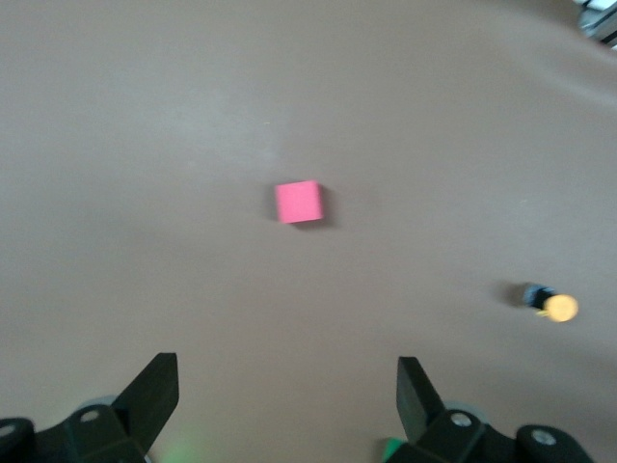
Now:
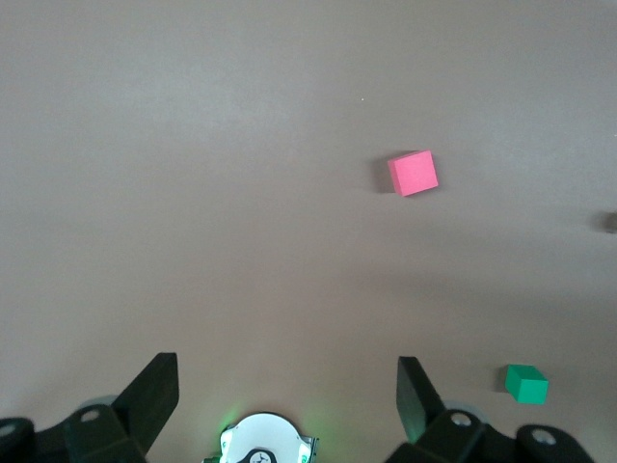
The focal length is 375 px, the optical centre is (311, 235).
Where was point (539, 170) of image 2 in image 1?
[439, 224]
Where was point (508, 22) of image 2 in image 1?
[418, 70]
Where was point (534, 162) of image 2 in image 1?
[435, 215]
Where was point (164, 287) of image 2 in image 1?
[46, 279]
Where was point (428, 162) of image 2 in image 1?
[312, 193]
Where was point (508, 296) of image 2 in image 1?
[395, 357]
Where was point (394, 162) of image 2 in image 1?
[279, 187]
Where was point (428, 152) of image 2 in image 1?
[313, 183]
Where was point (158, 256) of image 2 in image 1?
[47, 245]
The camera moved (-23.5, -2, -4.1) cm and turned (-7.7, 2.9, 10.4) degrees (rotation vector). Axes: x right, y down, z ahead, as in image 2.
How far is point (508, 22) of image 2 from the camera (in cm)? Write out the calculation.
Match in image 1: (418, 70)
Lens distortion: small
Corrected for the turn = (418, 70) rotated by (7.7, -2.9, -10.4) degrees = (367, -8)
Shift in x = 367 - 508 = -141 px
Pixels from centre = 367 - 311 = 56 px
Depth = (focal length * move right - pixels from centre * move ahead) / shift = (375 * (-23.5) - 56 * (-4.1)) / (-141) = (-8812.5 - (-229.6)) / (-141) = -8582.9 / (-141) = 60.9 cm
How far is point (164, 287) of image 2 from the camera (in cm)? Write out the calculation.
Match in image 1: (46, 279)
Lens distortion: small
Corrected for the turn = (46, 279) rotated by (7.7, -2.9, -10.4) degrees = (29, 279)
Shift in x = 29 - 164 = -135 px
Pixels from centre = 29 - 311 = -282 px
Depth = (focal length * move right - pixels from centre * move ahead) / shift = (375 * (-23.5) - (-282) * (-4.1)) / (-135) = (-8812.5 - 1156.2) / (-135) = -9968.7 / (-135) = 73.8 cm
